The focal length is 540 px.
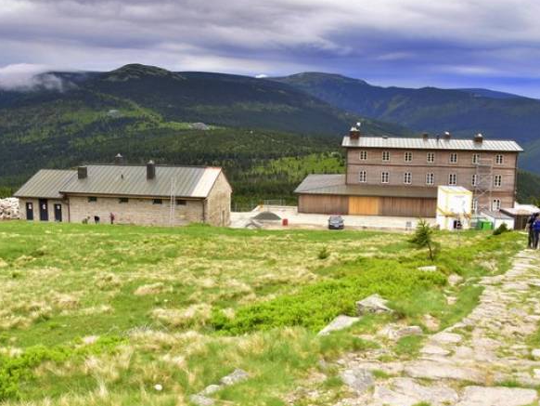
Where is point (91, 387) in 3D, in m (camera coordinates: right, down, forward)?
(-3.15, 3.26, 9.53)

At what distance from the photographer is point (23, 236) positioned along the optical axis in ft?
125

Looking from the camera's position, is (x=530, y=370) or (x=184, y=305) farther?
(x=184, y=305)

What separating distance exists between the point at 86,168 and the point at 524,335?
201 ft

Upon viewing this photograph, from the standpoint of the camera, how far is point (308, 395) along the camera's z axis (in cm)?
848

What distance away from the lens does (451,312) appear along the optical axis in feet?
46.3

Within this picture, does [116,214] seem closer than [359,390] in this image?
No

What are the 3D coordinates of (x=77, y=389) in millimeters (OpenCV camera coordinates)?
(-3374, 3270, 9468)

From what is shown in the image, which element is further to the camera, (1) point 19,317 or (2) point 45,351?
(1) point 19,317

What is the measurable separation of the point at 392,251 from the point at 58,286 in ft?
60.4

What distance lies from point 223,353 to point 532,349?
6.19m

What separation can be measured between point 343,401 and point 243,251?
26571 mm

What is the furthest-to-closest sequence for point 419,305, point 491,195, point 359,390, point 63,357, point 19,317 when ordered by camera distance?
point 491,195, point 19,317, point 419,305, point 63,357, point 359,390

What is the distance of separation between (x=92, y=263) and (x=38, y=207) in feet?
128

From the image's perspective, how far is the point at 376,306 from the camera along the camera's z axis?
1366 centimetres

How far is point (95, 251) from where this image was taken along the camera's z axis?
1341 inches

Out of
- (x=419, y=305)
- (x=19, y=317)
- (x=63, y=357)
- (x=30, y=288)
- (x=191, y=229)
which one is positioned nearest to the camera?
(x=63, y=357)

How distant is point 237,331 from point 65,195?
5545 centimetres

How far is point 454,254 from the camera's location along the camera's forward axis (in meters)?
24.4

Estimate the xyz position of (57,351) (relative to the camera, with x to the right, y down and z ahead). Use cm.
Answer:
(-448, 314, 1143)

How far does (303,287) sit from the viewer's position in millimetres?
18410

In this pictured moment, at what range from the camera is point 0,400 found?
877cm

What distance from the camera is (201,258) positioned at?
32204mm
